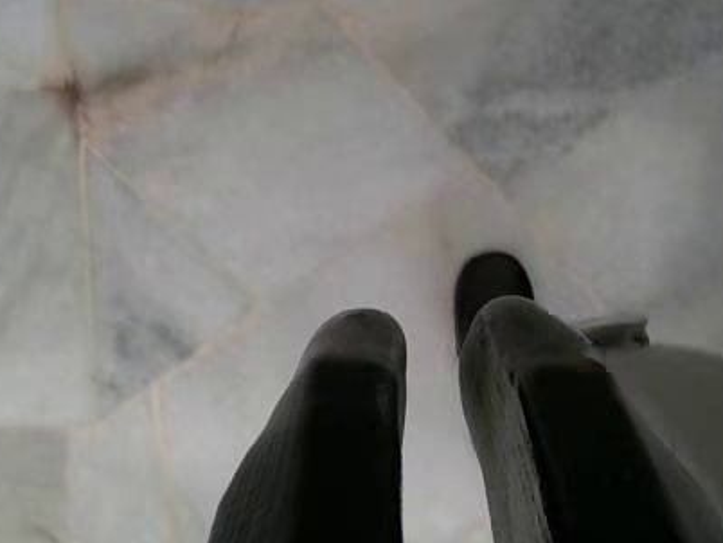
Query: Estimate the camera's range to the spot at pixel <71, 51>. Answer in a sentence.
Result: The spot at pixel <71, 51> is at a depth of 0.680 m.
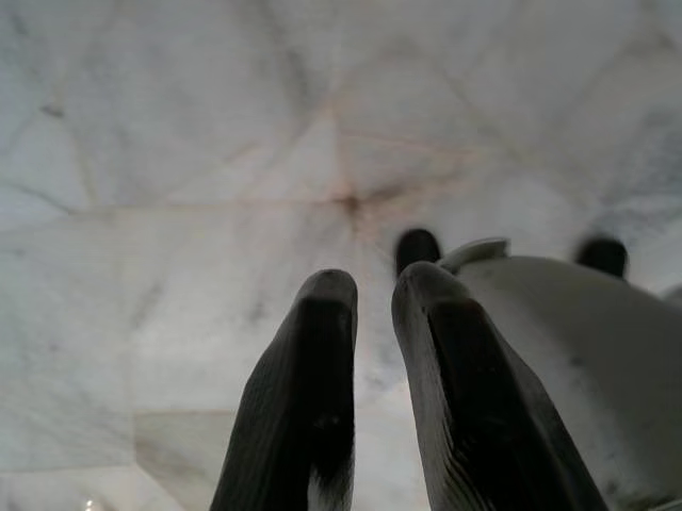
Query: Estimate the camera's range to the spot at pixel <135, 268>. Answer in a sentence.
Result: The spot at pixel <135, 268> is at a depth of 0.667 m.
